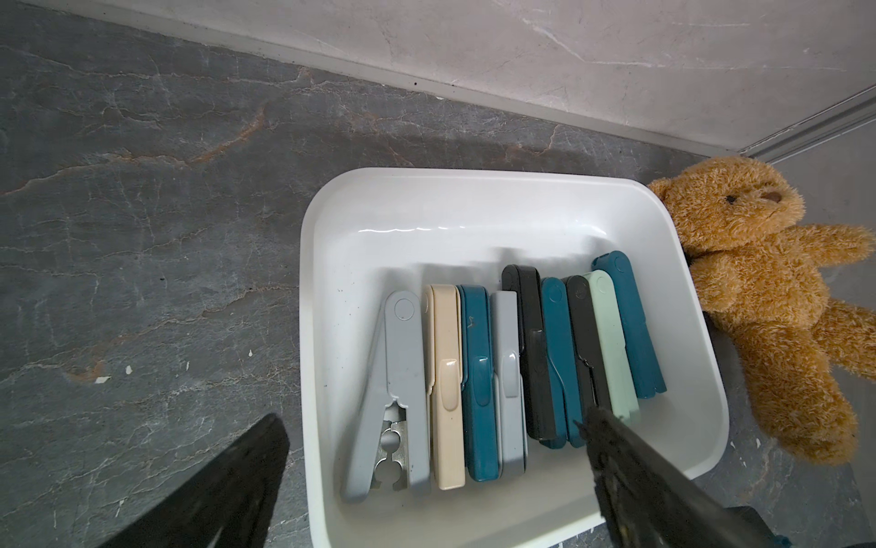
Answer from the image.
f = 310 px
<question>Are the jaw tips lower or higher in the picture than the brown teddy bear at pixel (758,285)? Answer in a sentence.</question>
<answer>In the picture, the jaw tips appear lower than the brown teddy bear at pixel (758,285).</answer>
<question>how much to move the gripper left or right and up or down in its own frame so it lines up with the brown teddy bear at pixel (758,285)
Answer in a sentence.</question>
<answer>The sideways and vertical offset from the gripper's axis to the brown teddy bear at pixel (758,285) is 35.3 cm right and 8.6 cm down.</answer>
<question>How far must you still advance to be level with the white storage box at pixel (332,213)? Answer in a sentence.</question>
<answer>For the fingertips to be even with the white storage box at pixel (332,213), the arm must advance 15.0 cm.</answer>
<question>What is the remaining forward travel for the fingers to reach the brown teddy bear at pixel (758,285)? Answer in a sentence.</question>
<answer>Along the gripper's pointing direction, the brown teddy bear at pixel (758,285) lies ahead of the fingertips by 22.7 cm.</answer>
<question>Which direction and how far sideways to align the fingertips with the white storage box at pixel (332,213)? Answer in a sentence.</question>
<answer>Measured sideways from the fingers, the position of the white storage box at pixel (332,213) is 7.6 cm left.</answer>
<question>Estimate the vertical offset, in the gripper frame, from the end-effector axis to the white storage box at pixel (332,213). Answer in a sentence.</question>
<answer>Looking through the wrist camera, the vertical separation between the gripper's forward line and the white storage box at pixel (332,213) is 1.7 cm up.</answer>
